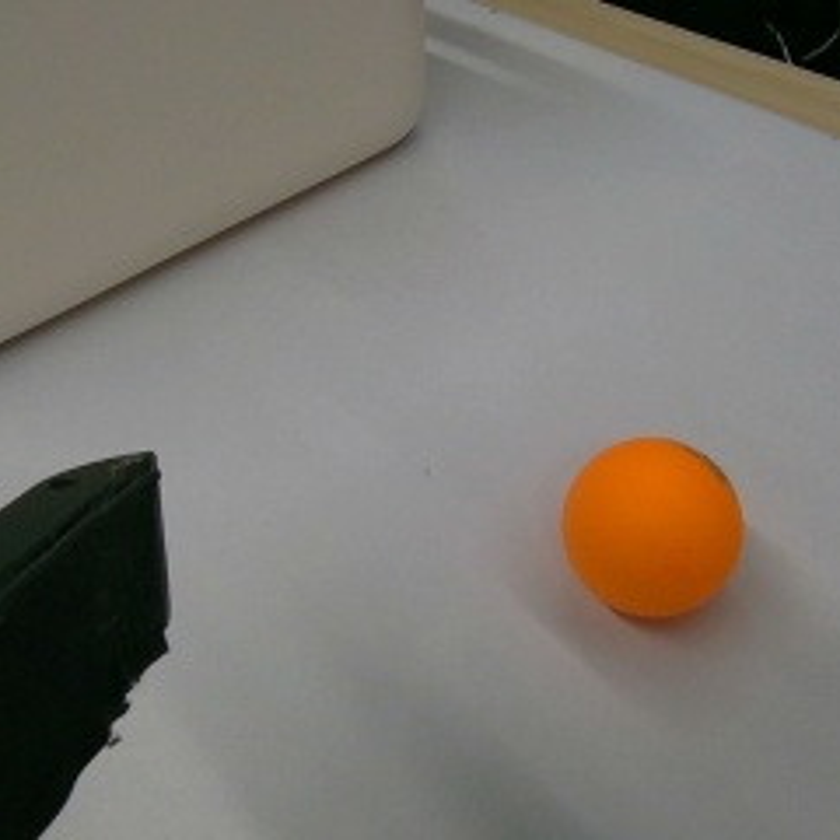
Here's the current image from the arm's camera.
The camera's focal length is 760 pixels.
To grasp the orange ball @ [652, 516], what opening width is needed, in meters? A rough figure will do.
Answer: roughly 0.04 meters
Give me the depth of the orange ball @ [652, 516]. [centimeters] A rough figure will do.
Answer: The orange ball @ [652, 516] sits about 16 centimeters away.
